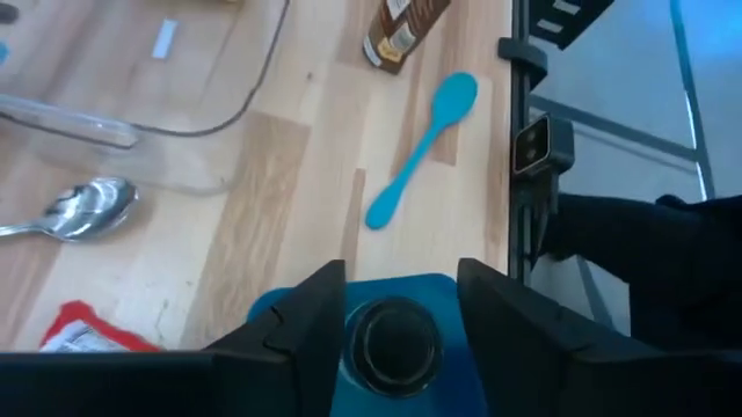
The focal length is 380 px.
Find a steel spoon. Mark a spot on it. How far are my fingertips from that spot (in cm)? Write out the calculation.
Where the fingertips would meet: pixel (408, 278), depth: about 11.0 cm
Steel spoon: pixel (91, 207), depth: about 24.0 cm
Forward = object depth - fingertip depth = 24.0 - 11.0 = 13.0 cm
Right of the fingertips: about -19.2 cm
Down from the fingertips: about -2.2 cm
Distance = sqrt(forward^2 + right^2 + down^2) = sqrt(13.0^2 + (-19.2)^2 + (-2.2)^2) = 23.3 cm
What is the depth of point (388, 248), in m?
0.302
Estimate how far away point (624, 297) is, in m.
1.195
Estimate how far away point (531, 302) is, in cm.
7.6
